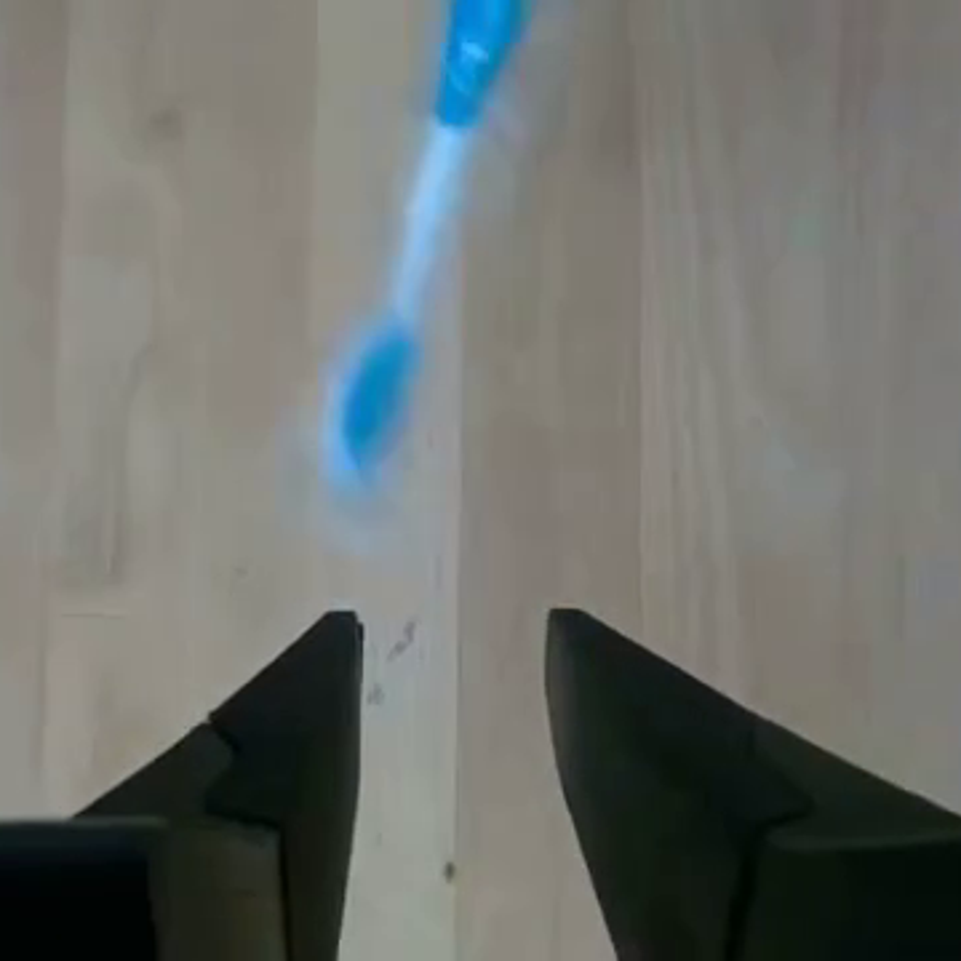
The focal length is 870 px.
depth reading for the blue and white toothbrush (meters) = 0.246
